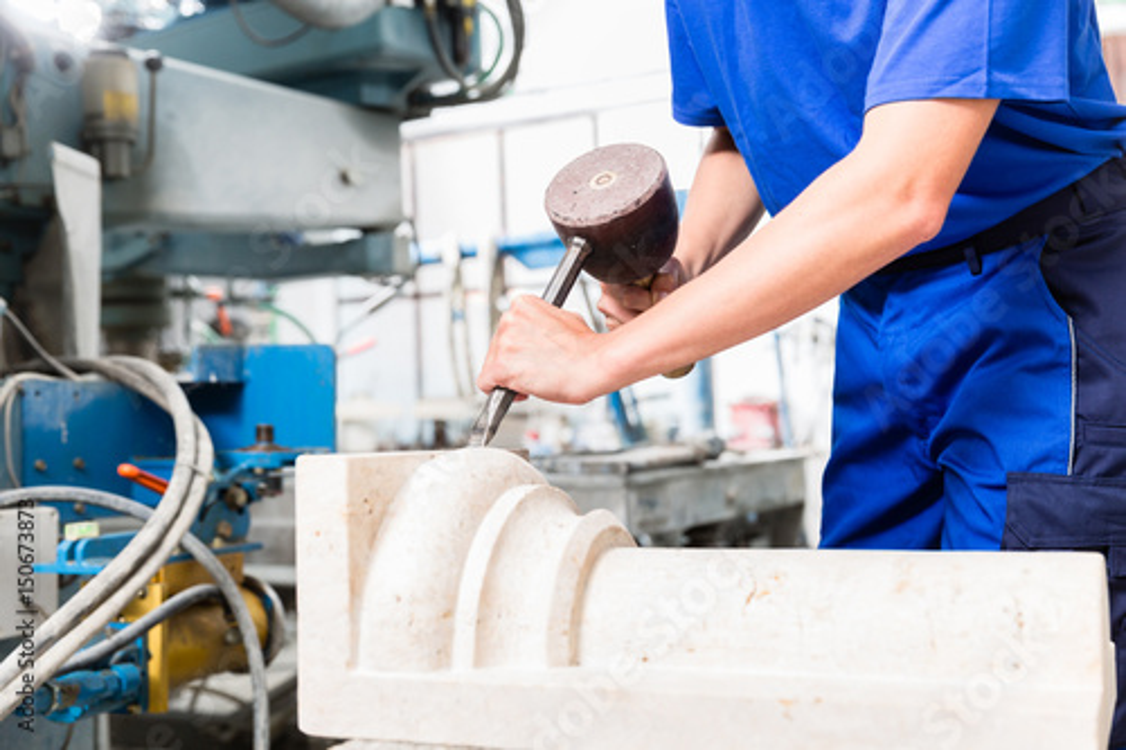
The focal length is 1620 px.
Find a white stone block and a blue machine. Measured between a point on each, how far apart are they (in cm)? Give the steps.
White stone block: pixel (663, 631), depth ≈ 132.4 cm
Blue machine: pixel (149, 438), depth ≈ 241.0 cm
Gap in the image plane ≈ 70.6 cm
Depth gap = 241.0 - 132.4 = 108.6 cm
Total distance = √(gap in the image plane² + depth gap²) = √(70.6² + 108.6²) = 129.5 cm
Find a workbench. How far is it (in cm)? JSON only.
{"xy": [690, 494], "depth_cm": 361.2}
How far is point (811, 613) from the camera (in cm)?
129.4
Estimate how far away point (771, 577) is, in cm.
132.0
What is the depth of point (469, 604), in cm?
132.4
